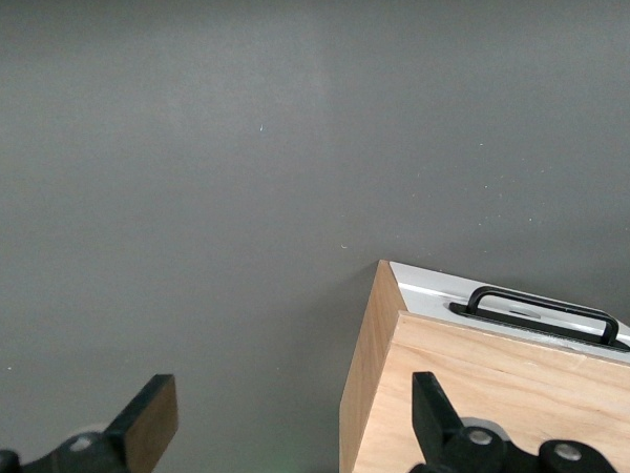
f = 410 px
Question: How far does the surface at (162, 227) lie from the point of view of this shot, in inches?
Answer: 24.1 inches.

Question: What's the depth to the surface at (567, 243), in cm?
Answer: 58.0 centimeters.

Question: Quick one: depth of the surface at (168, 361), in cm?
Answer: 65.5 centimeters.

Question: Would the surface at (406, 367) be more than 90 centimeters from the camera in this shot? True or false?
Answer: False.

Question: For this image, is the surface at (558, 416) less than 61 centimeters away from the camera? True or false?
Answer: True.

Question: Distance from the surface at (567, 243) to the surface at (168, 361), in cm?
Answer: 63.7 centimeters.

